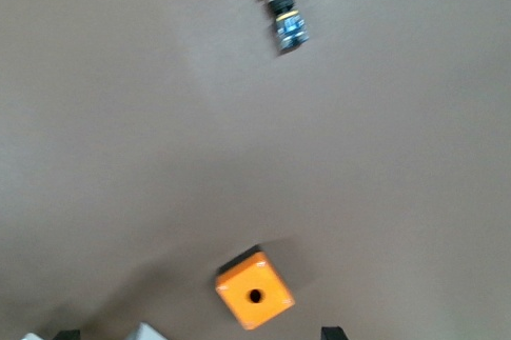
How far must you still advance to be level with the orange-yellow cap at x=285, y=16? Tell me briefly. 351 millimetres in the pointing direction.
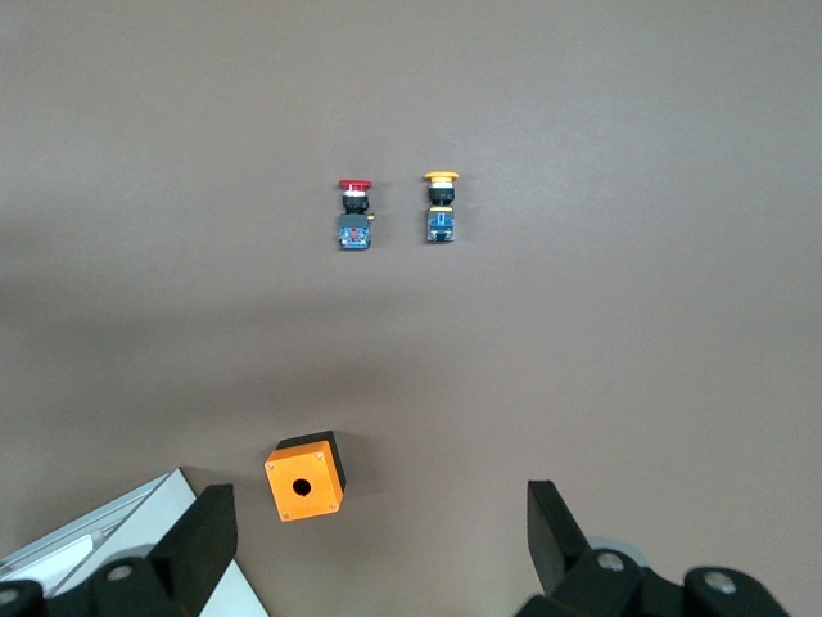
How far must you still advance to be level with the red button at x=355, y=212? Tell me briefly. 418 millimetres in the pointing direction.
